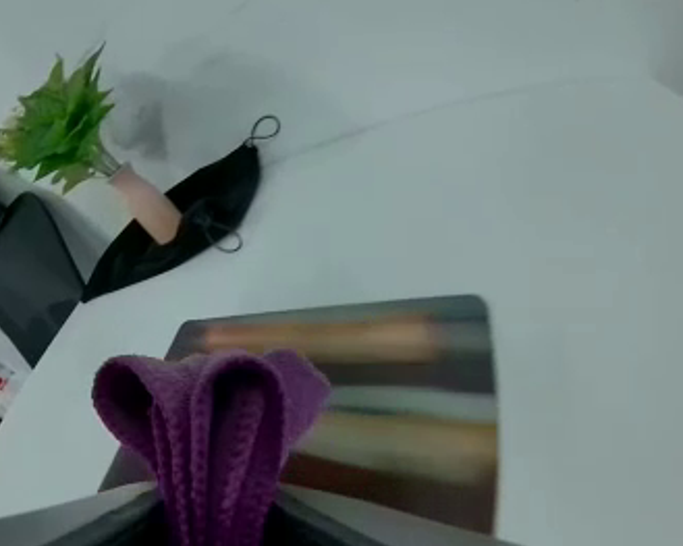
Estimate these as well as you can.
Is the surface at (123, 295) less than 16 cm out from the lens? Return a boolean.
False
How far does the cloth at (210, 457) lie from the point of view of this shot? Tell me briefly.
7.1 cm or so.
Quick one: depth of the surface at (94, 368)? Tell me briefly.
About 27.1 cm.
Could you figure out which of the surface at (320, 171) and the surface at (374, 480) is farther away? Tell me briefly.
It would be the surface at (320, 171).
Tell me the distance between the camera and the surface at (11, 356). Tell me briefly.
Close to 86.3 cm.
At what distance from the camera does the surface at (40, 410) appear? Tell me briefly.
Maybe 24.9 cm.
